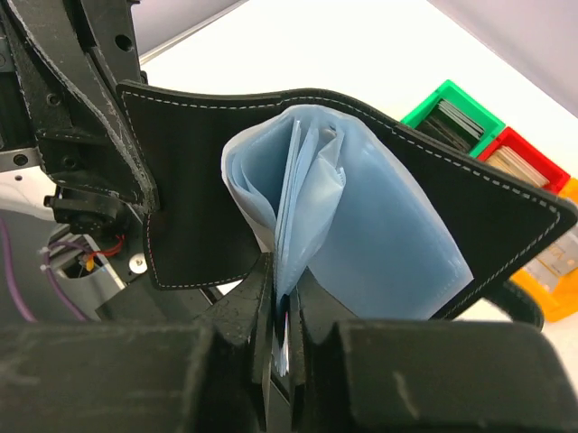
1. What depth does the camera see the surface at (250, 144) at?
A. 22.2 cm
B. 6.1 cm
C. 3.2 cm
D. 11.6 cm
D
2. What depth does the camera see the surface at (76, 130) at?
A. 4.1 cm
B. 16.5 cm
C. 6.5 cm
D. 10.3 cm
B
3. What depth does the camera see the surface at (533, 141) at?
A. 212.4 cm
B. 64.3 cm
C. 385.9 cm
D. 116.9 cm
B
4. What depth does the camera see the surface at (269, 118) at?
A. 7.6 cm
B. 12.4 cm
B
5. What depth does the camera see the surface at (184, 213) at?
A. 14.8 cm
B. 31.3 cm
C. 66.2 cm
A
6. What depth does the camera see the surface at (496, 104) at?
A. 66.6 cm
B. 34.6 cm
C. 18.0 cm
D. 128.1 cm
A
